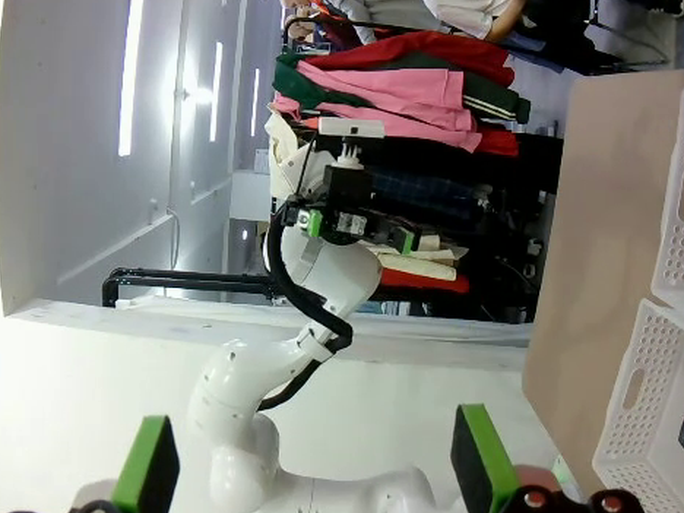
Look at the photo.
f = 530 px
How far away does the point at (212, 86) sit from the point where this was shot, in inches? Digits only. 175.2
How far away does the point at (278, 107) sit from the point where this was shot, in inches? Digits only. 72.9
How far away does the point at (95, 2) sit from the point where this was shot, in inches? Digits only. 92.3
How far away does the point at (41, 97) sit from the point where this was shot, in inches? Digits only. 79.3
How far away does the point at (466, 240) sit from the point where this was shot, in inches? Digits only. 81.4
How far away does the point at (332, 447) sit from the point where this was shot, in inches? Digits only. 80.0
